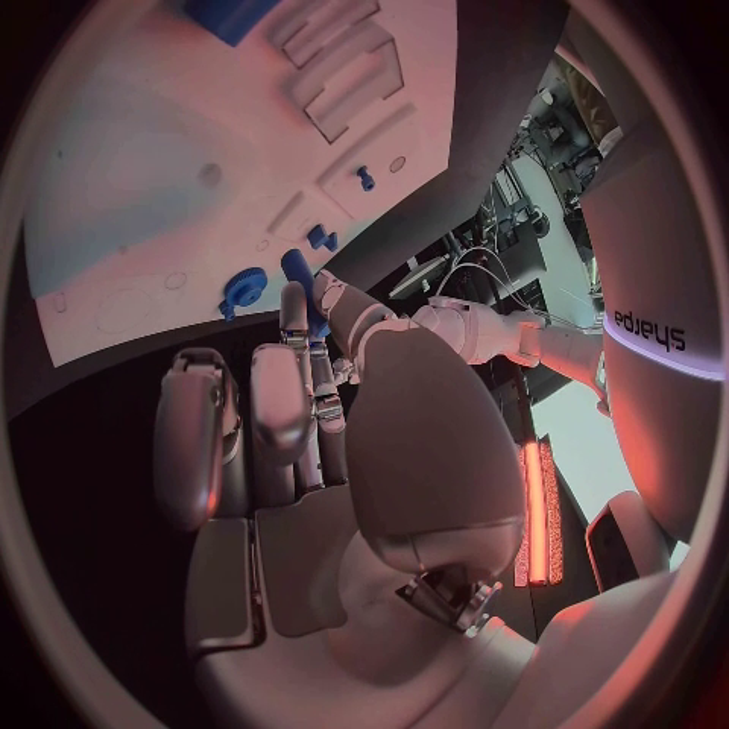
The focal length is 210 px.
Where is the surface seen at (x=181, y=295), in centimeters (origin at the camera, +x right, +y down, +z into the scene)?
(-19.8, -6.1, 17.1)

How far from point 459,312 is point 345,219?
0.869 feet

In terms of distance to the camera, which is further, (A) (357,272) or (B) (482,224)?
(B) (482,224)

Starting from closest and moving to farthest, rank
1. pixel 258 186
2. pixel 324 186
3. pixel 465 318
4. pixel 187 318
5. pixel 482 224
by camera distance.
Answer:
1. pixel 258 186
2. pixel 324 186
3. pixel 187 318
4. pixel 465 318
5. pixel 482 224

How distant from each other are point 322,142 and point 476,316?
374 mm

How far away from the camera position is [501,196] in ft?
4.14

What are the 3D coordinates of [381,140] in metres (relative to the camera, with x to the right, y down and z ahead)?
(0.021, -0.167, 0.146)

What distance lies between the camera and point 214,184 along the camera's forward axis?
10.3 centimetres

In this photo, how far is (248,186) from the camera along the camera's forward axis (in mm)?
125

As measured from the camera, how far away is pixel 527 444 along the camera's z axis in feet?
1.72

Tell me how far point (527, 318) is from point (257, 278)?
0.60 metres

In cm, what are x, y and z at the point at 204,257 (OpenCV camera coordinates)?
(-15.2, -8.4, 15.6)

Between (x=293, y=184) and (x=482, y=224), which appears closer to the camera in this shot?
(x=293, y=184)

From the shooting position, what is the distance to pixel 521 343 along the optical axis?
43.5cm

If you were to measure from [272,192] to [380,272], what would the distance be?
545 mm

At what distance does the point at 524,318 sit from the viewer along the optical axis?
424mm

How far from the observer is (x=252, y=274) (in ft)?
0.73

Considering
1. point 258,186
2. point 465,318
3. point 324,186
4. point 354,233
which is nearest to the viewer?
point 258,186

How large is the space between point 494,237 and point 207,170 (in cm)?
167.0

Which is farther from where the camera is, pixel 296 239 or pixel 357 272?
pixel 357 272

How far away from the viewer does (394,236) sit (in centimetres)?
42.5

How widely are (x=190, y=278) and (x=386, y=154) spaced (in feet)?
0.75

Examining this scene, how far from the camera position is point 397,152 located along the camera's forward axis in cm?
17.2
